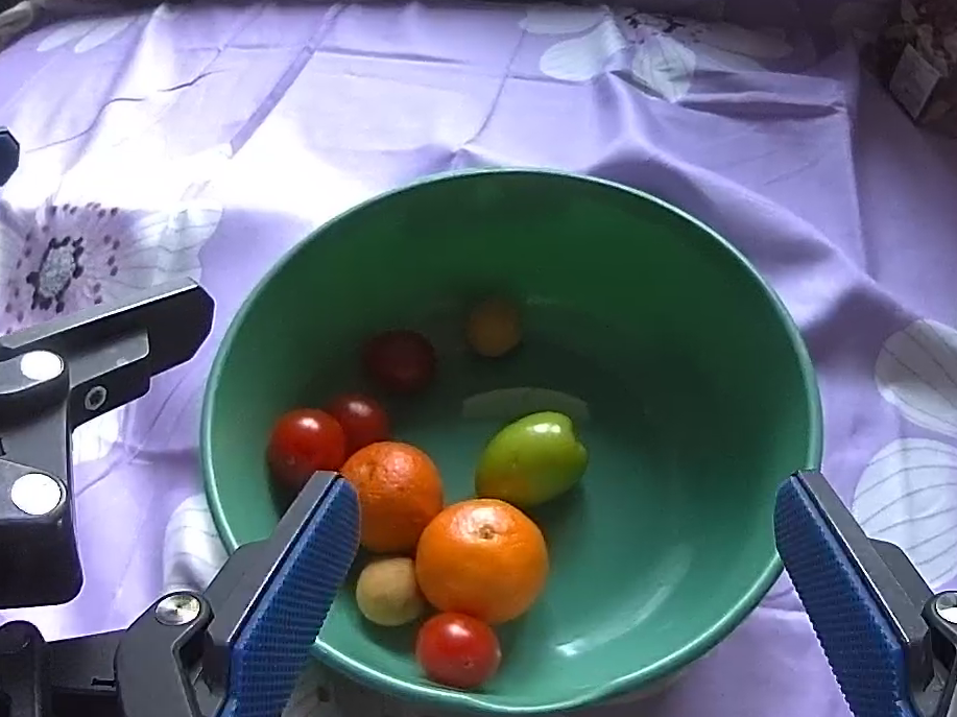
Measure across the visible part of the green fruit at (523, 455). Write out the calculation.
True span ≈ 3.3 cm
Endpoints: (506, 425), (550, 501)
Span in pixels = √((550 − 506)² + (501 − 425)²) = 88 px
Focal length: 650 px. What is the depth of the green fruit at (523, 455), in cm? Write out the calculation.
Depth = focal length × true span / span in pixels = 650 × 3.3 / 88 = 24.4 cm
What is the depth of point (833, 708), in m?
0.20
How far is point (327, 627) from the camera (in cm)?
18.0
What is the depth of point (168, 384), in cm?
25.4
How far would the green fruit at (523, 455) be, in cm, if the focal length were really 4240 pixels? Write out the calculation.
Depth = focal length × true span / span in pixels = 4240 × 3.3 / 88 = 159.0 cm
